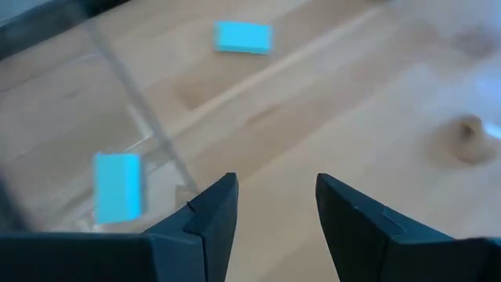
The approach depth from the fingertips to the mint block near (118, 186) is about 11 centimeters.
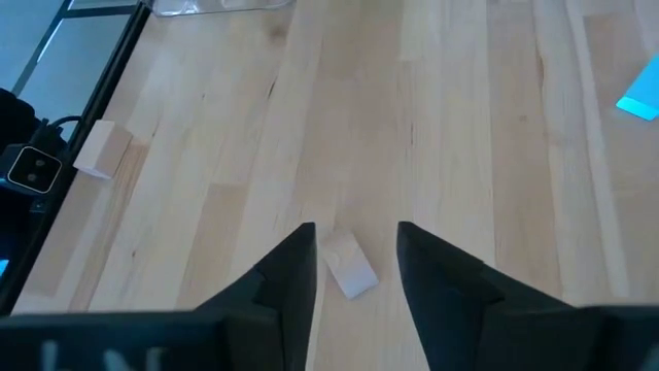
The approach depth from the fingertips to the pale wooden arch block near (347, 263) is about 14 centimeters.
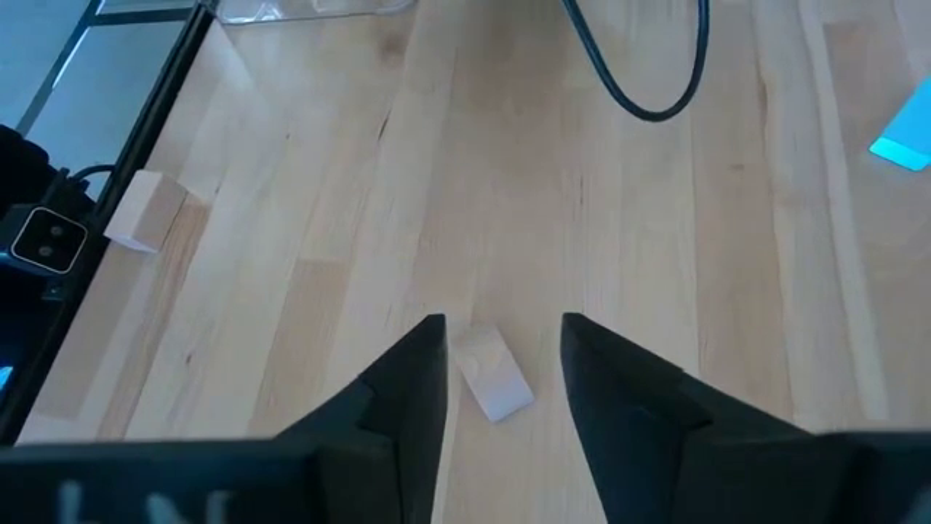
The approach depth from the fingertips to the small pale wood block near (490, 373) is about 14 centimeters.
